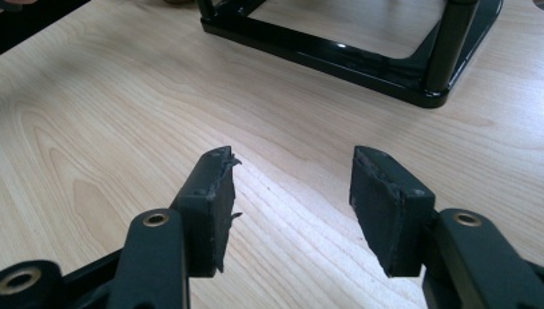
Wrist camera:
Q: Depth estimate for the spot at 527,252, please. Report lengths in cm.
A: 15.2 cm
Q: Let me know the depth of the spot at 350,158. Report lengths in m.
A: 0.204 m
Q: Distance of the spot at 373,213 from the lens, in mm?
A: 86 mm
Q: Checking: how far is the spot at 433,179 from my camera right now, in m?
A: 0.183 m
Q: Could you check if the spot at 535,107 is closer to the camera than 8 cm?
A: nope
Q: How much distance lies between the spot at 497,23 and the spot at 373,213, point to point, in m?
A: 0.269 m
